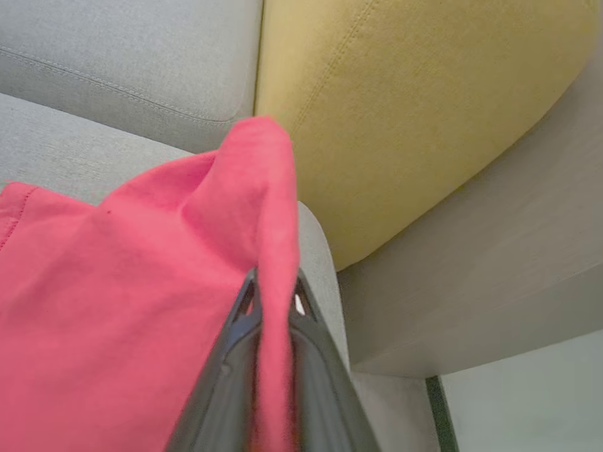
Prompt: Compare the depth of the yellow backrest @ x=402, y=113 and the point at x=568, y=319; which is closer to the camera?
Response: The yellow backrest @ x=402, y=113.

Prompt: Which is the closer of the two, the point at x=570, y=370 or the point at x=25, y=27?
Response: The point at x=25, y=27.

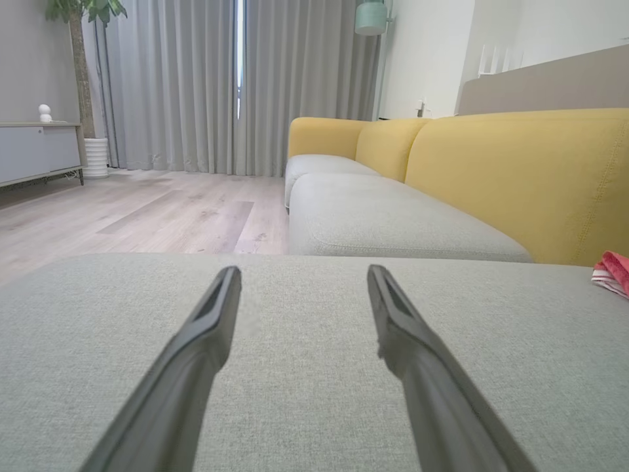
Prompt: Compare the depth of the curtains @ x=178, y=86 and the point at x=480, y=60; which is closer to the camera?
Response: The point at x=480, y=60.

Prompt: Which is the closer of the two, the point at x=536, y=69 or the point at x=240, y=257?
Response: The point at x=240, y=257.

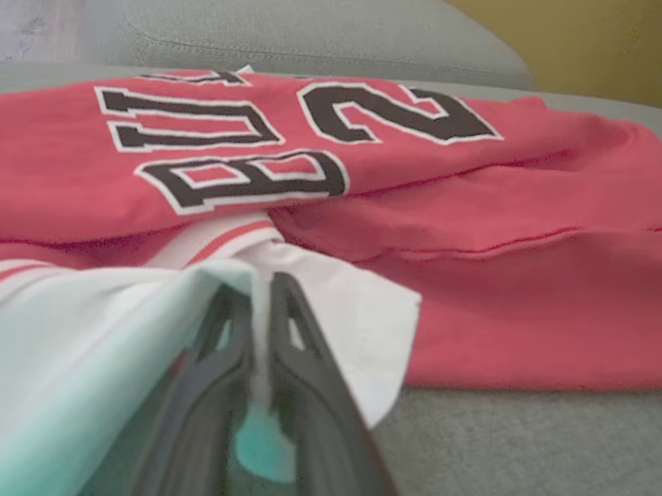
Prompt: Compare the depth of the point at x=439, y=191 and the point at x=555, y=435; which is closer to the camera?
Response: The point at x=555, y=435.

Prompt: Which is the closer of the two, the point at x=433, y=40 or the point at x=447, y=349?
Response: The point at x=447, y=349.

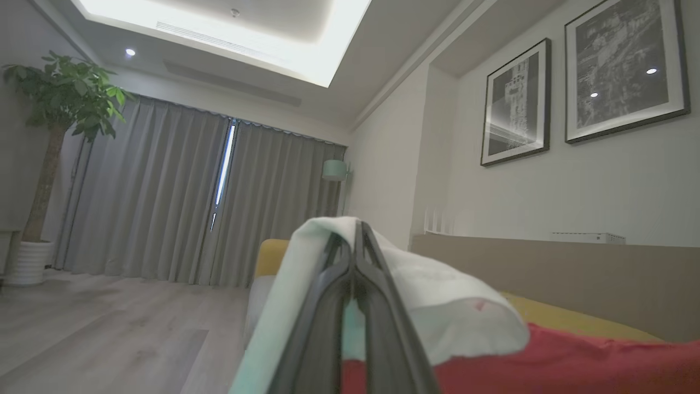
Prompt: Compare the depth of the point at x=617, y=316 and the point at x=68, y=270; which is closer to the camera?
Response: The point at x=617, y=316.

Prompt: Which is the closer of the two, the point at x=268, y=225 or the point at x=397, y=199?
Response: The point at x=397, y=199.

